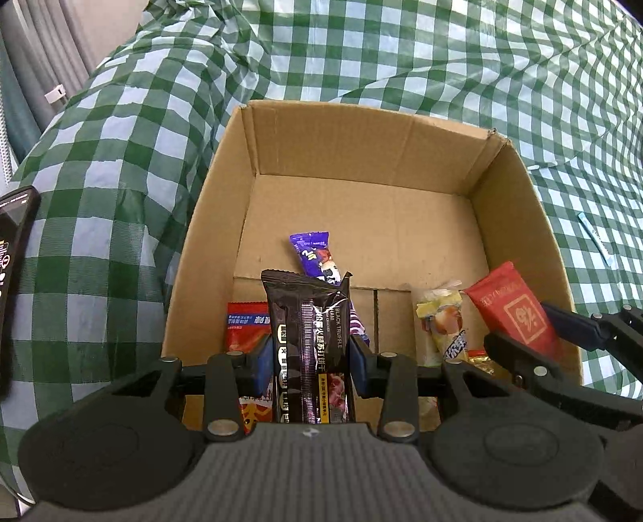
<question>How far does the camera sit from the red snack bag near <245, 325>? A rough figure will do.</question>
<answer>The camera is 10 in from the red snack bag near <245, 325>.</answer>
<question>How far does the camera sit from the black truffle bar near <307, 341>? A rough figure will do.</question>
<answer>The camera is 6 in from the black truffle bar near <307, 341>.</answer>
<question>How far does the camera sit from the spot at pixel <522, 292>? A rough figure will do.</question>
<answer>The camera is 6 in from the spot at pixel <522, 292>.</answer>
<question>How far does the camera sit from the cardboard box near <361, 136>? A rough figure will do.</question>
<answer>The camera is 11 in from the cardboard box near <361, 136>.</answer>
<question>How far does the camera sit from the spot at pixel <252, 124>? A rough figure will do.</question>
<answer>The camera is 10 in from the spot at pixel <252, 124>.</answer>
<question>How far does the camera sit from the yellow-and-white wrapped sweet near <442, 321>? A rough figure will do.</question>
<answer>The camera is 8 in from the yellow-and-white wrapped sweet near <442, 321>.</answer>
